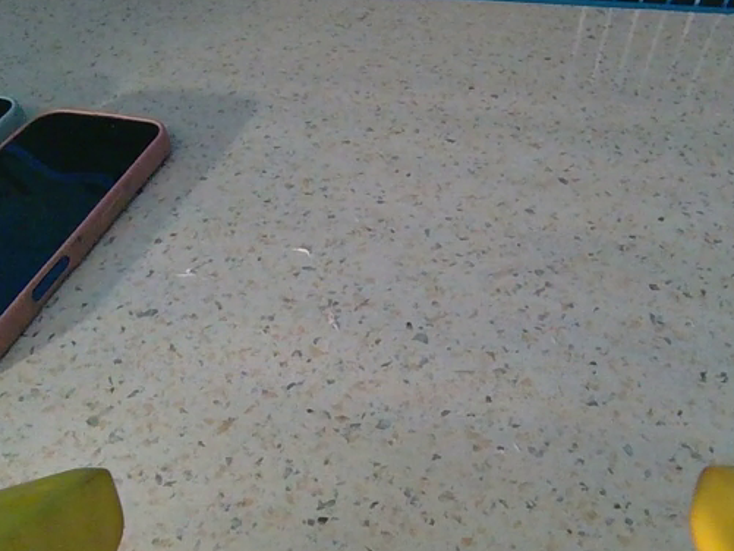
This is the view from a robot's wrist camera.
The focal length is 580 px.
Query: Judging from the image, how far is the surface at (475, 474) from the surface at (330, 504)? Reply in plain English.
Result: distance from the surface at (475, 474) to the surface at (330, 504) is roughly 4.3 cm
Query: Say the depth of the surface at (580, 494). Reply in plain English.
Result: The camera sees the surface at (580, 494) at a depth of 16.0 cm.
Query: Of the two, the surface at (475, 474) and the surface at (676, 122), which is closest to the camera? Reply in plain English.
Result: In the comparison between the surface at (475, 474) and the surface at (676, 122), the closer to the camera is the surface at (475, 474).
